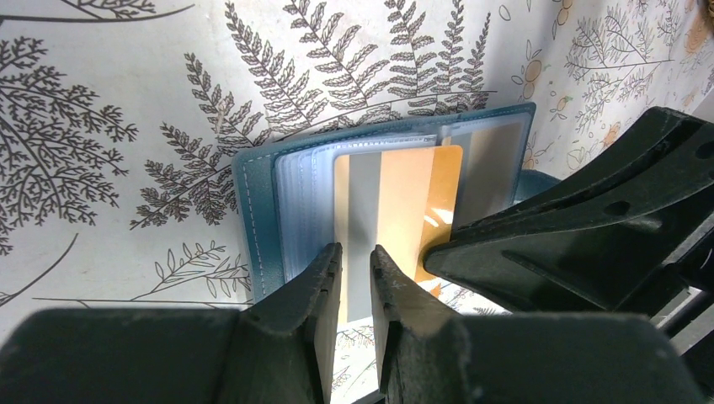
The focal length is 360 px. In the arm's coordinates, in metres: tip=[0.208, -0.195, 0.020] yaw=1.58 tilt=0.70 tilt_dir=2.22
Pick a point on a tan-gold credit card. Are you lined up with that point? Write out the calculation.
Tan-gold credit card: pixel (395, 184)
Where the gripper would land, going straight down: (349, 248)
Error right in the image ~ 0.020 m
Error up in the image ~ 0.026 m
Image right, in the arm's axes = (cos(yaw), sin(yaw)) = (cos(1.58), sin(1.58)) = (-0.009, 1.000)
Image up, in the arm's axes = (-sin(yaw), cos(yaw)) = (-1.000, -0.009)
Move = error right * image right + error up * image up = 0.020 * (-0.009, 1.000) + 0.026 * (-1.000, -0.009) = (-0.026, 0.020) m
Goal = tip + move = (0.208, -0.195) + (-0.026, 0.020) = (0.182, -0.175) m
Length of the move = sqrt((-0.026)**2 + 0.020**2) = 0.033 m
Lined up (within 0.02 m)? 0.033 >= 0.02, so no
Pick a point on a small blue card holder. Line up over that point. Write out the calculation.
Small blue card holder: pixel (253, 162)
Where the gripper would land, going straight down: (349, 248)
Error right in the image ~ -0.034 m
Error up in the image ~ 0.043 m
Image right, in the arm's axes = (cos(yaw), sin(yaw)) = (cos(1.58), sin(1.58)) = (-0.009, 1.000)
Image up, in the arm's axes = (-sin(yaw), cos(yaw)) = (-1.000, -0.009)
Move = error right * image right + error up * image up = -0.034 * (-0.009, 1.000) + 0.043 * (-1.000, -0.009) = (-0.043, -0.034) m
Goal = tip + move = (0.208, -0.195) + (-0.043, -0.034) = (0.165, -0.229) m
Length of the move = sqrt((-0.043)**2 + (-0.034)**2) = 0.055 m
Lined up to begin with (within 0.02 m)? 0.055 >= 0.02, so no
